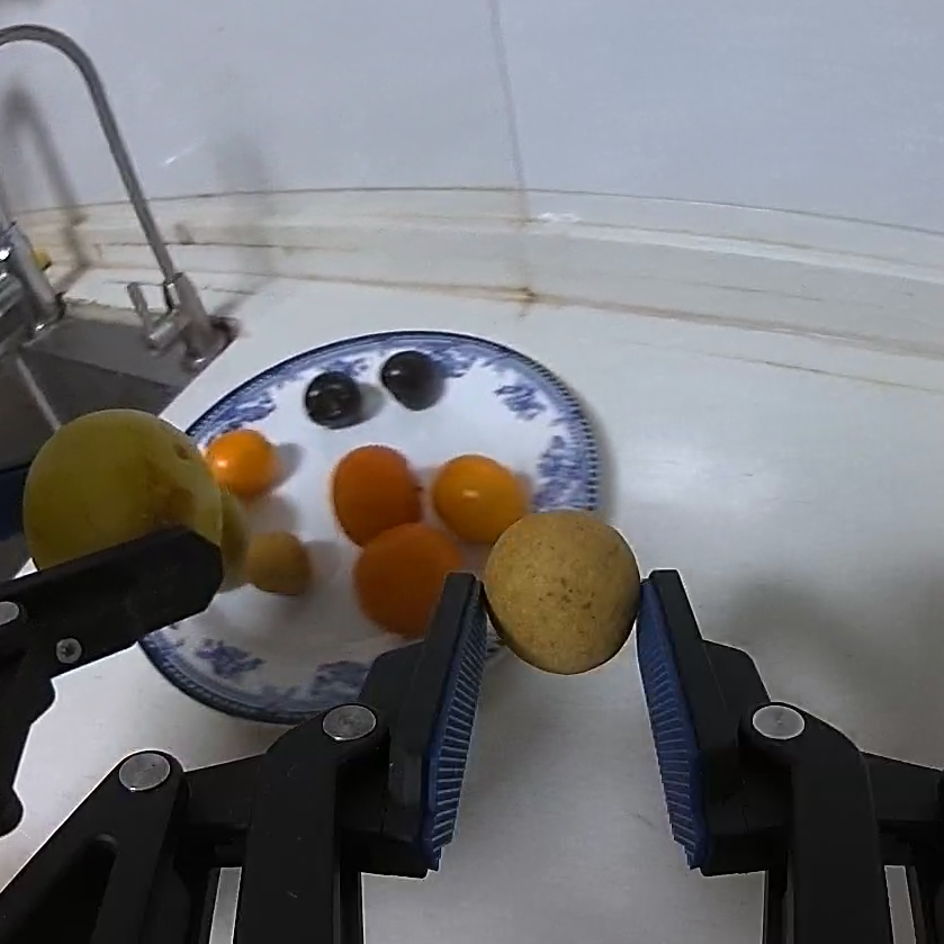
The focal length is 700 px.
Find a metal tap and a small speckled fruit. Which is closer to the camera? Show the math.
Metal tap: at (185, 318), depth ≈ 40.8 cm
Small speckled fruit: at (559, 577), depth ≈ 11.1 cm
Depths: 11.1 < 40.8
Answer: small speckled fruit
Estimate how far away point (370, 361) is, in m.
0.354
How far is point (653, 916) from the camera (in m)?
0.157
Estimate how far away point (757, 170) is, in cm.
31.5
